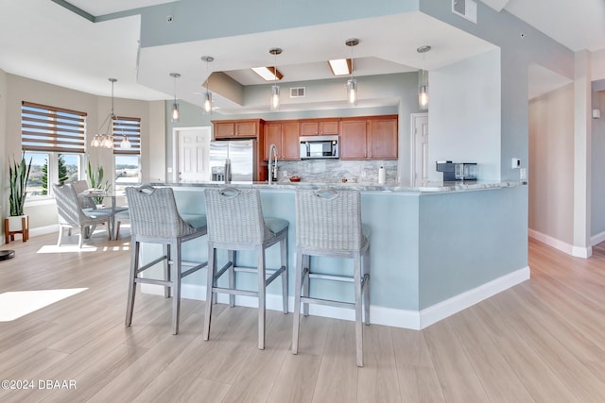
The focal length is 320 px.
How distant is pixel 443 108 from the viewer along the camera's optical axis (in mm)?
3262

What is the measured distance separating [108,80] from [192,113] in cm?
172

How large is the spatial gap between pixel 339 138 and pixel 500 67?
3285 millimetres

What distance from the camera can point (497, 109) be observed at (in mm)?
2891

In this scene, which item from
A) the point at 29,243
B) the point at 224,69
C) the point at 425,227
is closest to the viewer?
the point at 425,227

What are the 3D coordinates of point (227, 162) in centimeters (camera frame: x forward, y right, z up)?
(331, -78, 40)

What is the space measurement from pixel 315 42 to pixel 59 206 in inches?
176

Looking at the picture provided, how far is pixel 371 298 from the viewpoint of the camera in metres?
2.37

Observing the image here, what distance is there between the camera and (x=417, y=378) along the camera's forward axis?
67.6 inches

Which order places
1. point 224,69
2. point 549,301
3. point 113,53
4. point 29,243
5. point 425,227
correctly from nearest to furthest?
point 425,227, point 549,301, point 224,69, point 113,53, point 29,243

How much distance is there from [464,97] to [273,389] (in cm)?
304

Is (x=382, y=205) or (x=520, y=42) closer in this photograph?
(x=382, y=205)

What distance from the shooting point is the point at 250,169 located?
6.04 metres

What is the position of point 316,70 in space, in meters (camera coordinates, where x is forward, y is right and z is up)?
(5.04, 0.22, 2.08)

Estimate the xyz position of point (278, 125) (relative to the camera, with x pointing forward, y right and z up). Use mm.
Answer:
(6285, -477, 1514)

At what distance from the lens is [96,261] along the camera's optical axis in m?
3.96

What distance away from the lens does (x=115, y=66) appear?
4.70 metres

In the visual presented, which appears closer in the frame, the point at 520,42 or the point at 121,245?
the point at 520,42

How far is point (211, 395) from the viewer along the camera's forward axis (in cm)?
159

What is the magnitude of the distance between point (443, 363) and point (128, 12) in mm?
3941

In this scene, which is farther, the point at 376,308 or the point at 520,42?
the point at 520,42

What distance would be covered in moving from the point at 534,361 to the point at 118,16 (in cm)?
440

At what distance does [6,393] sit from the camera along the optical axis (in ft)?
5.24
